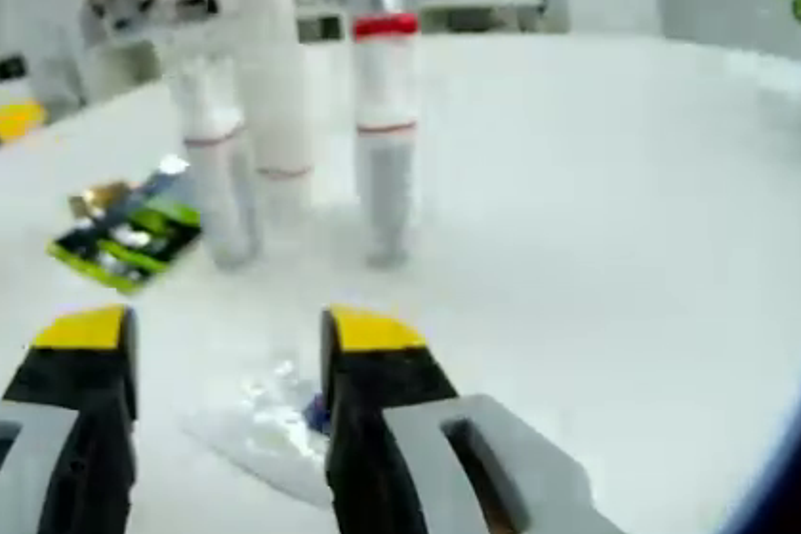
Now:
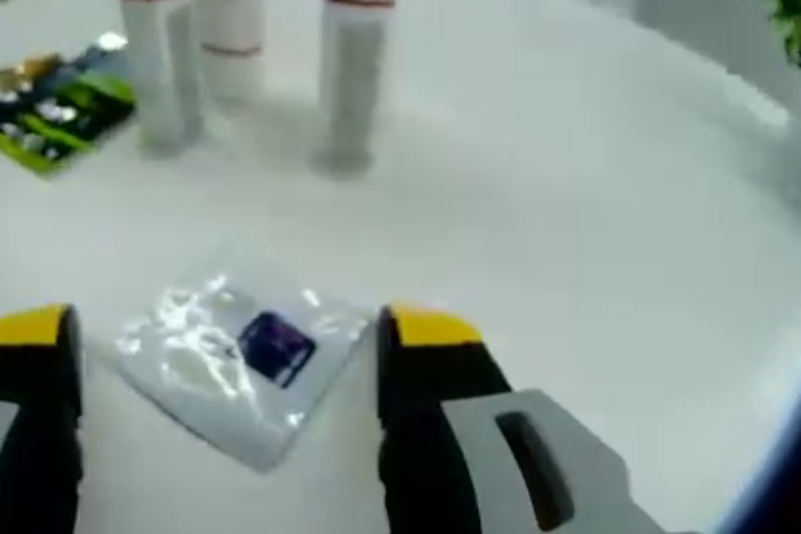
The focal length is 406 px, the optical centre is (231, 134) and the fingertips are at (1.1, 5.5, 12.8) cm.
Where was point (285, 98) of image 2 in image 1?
[335, 207]
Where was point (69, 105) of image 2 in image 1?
[142, 230]
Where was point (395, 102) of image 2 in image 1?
[433, 197]
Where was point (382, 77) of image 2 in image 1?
[413, 189]
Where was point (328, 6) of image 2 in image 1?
[360, 135]
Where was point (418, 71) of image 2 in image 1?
[453, 160]
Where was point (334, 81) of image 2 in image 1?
[372, 199]
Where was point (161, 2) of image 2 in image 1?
[220, 145]
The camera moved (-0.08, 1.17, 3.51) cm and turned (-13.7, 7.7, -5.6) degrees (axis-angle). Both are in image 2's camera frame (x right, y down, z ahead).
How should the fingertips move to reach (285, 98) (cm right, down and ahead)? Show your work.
In image 1: (335, 207)
Lens distortion: too large to triangulate
Depth ≈ 25.5 cm
Right of the camera = (x - centre x) * depth / focal length = (285 - 231) * 25.5 / 406 = 3.4 cm
Down from the camera = (y - centre y) * depth / focal length = (98 - 134) * 25.5 / 406 = -2.3 cm
Offset = (right, down, depth) - fingertips = (3.4, -2.3, 25.5) - (1.1, 5.5, 12.8) = (2.3, -7.8, 12.7) cm
Between the fingers? no
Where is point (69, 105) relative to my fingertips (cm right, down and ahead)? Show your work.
In image 1: (142, 230)
Lens distortion: too large to triangulate
Depth ≈ 25.1 cm
Right of the camera ≈ -10.6 cm
Down from the camera ≈ -1.9 cm
Offset = (right, down, depth) - fingertips = (-10.6, -1.9, 25.1) - (1.1, 5.5, 12.8) = (-11.7, -7.4, 12.3) cm
Between the fingers? no
